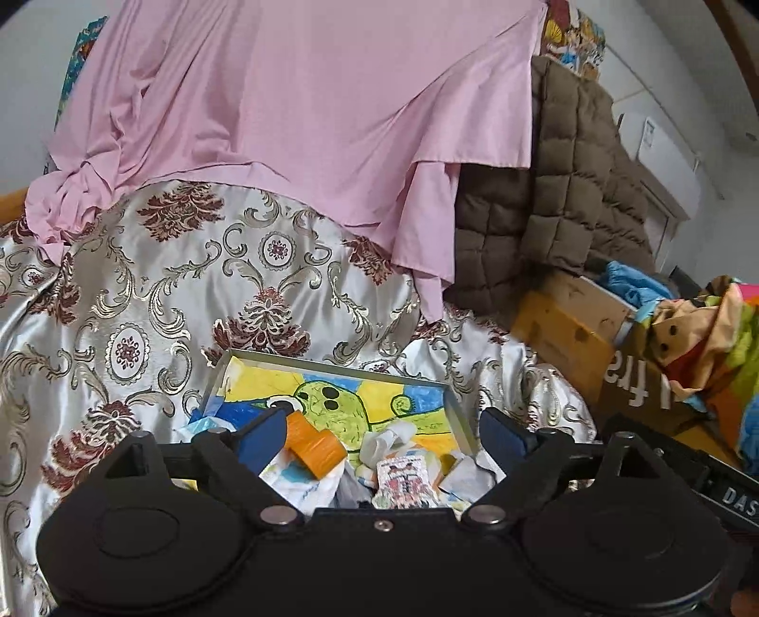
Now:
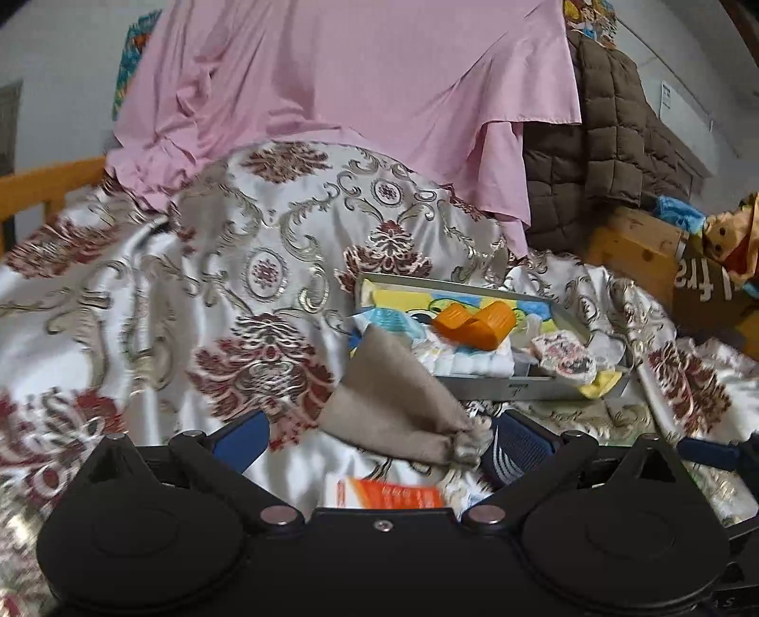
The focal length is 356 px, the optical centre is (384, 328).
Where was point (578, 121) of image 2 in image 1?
[525, 166]
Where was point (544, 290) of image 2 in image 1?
[451, 363]
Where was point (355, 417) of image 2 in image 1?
hidden
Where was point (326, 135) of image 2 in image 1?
[233, 174]
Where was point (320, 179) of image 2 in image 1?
[205, 235]
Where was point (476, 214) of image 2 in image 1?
[382, 274]
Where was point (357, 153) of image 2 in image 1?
[259, 198]
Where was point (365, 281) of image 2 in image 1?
[233, 359]
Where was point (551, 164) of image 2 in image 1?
[489, 213]
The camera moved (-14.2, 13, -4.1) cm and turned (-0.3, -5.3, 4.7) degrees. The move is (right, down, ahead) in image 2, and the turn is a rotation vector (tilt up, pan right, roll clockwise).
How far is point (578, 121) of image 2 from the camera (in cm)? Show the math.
Match in image 1: (525, 166)
Lens distortion: too large to triangulate
Estimated depth ~ 65.1 cm
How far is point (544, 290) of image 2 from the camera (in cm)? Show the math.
Match in image 1: (451, 363)
Lens distortion: too large to triangulate
Estimated depth ~ 69.4 cm
